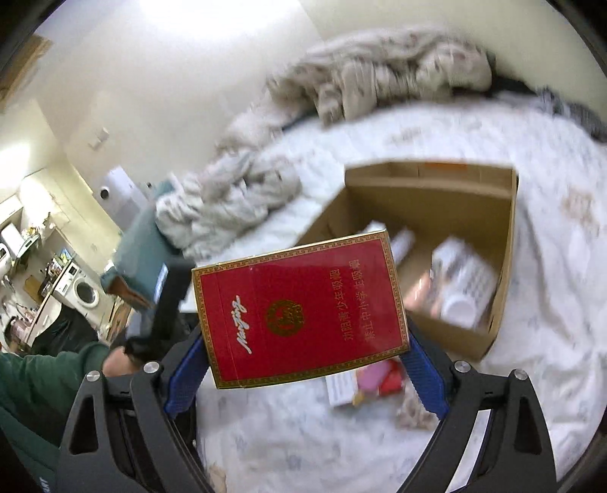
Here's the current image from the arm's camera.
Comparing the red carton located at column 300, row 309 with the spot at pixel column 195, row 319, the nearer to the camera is the red carton located at column 300, row 309.
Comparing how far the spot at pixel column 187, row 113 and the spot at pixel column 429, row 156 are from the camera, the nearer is the spot at pixel column 429, row 156.
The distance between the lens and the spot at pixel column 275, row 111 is 132.7 cm.
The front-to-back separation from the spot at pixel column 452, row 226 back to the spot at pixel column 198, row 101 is 90.8 cm.
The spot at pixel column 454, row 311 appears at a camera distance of 18.0 cm.
